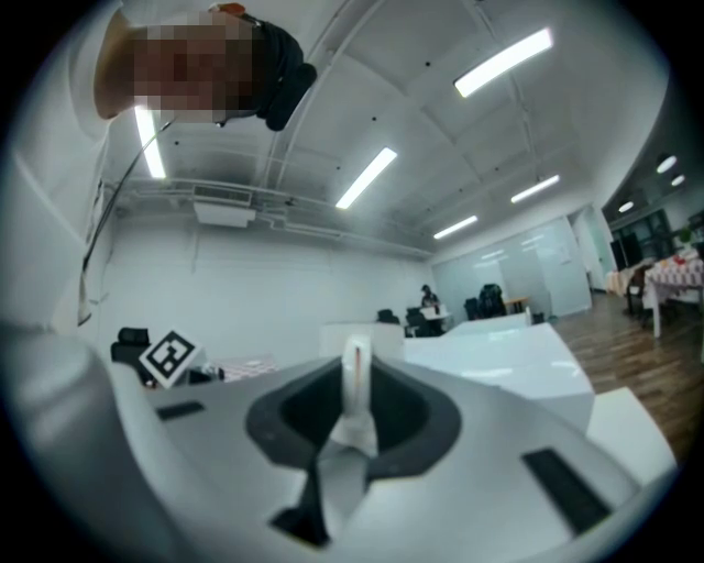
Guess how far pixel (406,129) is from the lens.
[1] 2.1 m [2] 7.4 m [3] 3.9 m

[1] 2.1 m

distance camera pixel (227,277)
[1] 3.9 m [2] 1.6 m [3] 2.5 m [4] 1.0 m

[3] 2.5 m

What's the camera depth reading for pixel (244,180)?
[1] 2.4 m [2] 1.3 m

[1] 2.4 m

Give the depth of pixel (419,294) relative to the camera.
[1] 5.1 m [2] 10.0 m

[1] 5.1 m

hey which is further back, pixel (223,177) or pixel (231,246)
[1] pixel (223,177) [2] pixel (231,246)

[2] pixel (231,246)

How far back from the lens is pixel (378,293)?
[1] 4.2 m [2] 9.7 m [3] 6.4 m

[1] 4.2 m

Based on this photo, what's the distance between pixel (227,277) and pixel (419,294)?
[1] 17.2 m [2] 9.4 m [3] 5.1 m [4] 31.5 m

[3] 5.1 m

